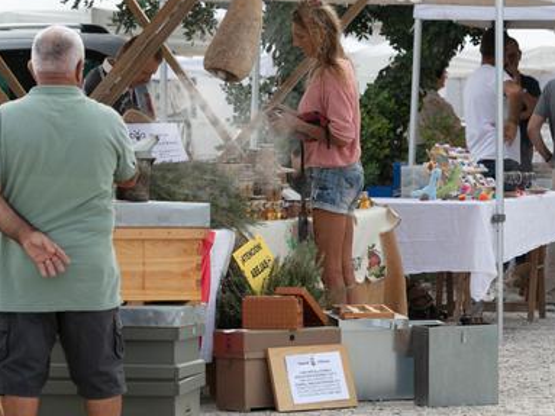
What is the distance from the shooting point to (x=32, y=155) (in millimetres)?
9850

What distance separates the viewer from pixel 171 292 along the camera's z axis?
12201 mm

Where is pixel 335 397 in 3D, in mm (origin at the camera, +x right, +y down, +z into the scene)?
(275, 902, 14336)

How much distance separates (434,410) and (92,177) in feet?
15.5

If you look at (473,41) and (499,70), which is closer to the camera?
(499,70)

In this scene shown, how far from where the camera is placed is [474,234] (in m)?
18.1

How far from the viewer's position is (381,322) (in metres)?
14.7

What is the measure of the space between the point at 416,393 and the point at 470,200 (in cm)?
398

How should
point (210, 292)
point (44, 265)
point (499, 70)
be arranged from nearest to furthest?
point (44, 265) < point (210, 292) < point (499, 70)

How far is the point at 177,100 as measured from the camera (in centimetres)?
2193

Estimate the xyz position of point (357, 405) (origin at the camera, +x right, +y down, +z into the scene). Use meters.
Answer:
(0.38, 0.95, 14.52)

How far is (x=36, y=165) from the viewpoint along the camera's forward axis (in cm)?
986

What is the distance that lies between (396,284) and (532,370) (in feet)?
4.96

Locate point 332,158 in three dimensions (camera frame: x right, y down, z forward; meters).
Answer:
(0.29, -0.26, 15.82)

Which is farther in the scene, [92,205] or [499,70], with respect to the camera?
[499,70]

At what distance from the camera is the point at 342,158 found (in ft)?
52.0

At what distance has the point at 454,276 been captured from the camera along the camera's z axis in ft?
65.9

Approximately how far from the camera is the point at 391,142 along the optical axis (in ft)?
86.7

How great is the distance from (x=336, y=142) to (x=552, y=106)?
7050mm

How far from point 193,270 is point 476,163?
777 cm

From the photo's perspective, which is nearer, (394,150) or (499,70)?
(499,70)

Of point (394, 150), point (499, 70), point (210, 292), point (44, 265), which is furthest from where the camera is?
point (394, 150)

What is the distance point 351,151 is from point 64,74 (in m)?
5.98
